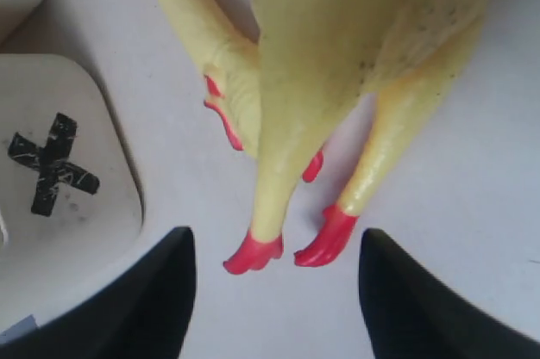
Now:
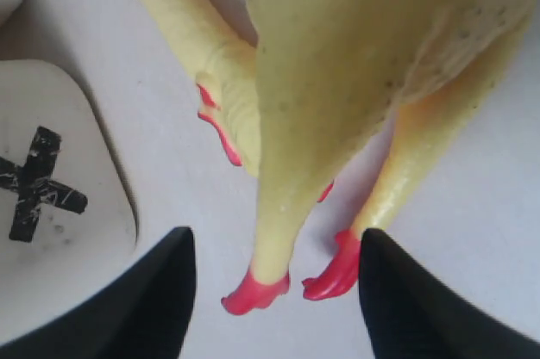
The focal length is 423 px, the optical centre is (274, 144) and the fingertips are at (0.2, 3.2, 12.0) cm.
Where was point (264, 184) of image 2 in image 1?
[262, 154]
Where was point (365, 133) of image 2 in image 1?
[345, 105]
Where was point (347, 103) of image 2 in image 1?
[329, 81]
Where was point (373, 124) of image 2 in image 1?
[351, 98]
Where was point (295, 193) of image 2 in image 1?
[289, 157]
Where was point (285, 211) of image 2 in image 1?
[280, 172]
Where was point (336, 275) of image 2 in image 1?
[323, 244]
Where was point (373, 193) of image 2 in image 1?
[356, 171]
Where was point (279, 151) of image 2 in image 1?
[275, 122]
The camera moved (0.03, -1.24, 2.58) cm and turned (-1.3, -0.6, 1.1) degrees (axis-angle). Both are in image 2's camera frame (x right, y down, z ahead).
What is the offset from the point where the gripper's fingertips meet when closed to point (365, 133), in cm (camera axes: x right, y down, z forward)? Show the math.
Same point in image 1: (345, 105)
Lens distortion: small
With the camera's turn undone = (345, 105) rotated by (1.3, 0.6, -1.1) degrees = (349, 94)
Disparity in y = 94 − 133 = -39 px
Pixels from centre = 94 − 144 = -50 px
Depth = (focal length × move down − pixels from centre × move ahead) / disparity = (423 × (-1.24) − (-50) × 2.58) / (-39) = (-524.52 − (-129)) / (-39) = -395.52 / (-39) = 10.1 cm
Right of the camera = (x − centre x) × depth / focal length = (365 − 274) × 10.1 / 423 = 2.2 cm
Down from the camera = (y − centre y) × depth / focal length = (133 − 144) × 10.1 / 423 = -0.3 cm
Offset = (right, down, depth) − fingertips = (2.2, -0.3, 10.1) − (0.2, 3.2, 12.0) = (2.0, -3.5, -1.9) cm
Would the fingertips close on that exact spot? no
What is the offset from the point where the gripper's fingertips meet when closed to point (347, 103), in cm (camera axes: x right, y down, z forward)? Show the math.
Same point in image 1: (329, 81)
Lens distortion: small
With the camera's turn undone = (329, 81) rotated by (1.3, 0.6, -1.1) degrees = (332, 70)
Disparity in y = 70 − 103 = -33 px
Pixels from centre = 70 − 144 = -74 px
Depth = (focal length × move down − pixels from centre × move ahead) / disparity = (423 × (-1.24) − (-74) × 2.58) / (-33) = (-524.52 − (-190.92)) / (-33) = -333.6 / (-33) = 10.1 cm
Right of the camera = (x − centre x) × depth / focal length = (347 − 274) × 10.1 / 423 = 1.7 cm
Down from the camera = (y − centre y) × depth / focal length = (103 − 144) × 10.1 / 423 = -1.0 cm
Offset = (right, down, depth) − fingertips = (1.7, -1.0, 10.1) − (0.2, 3.2, 12.0) = (1.5, -4.2, -1.9) cm
Would the fingertips close on that exact spot? no
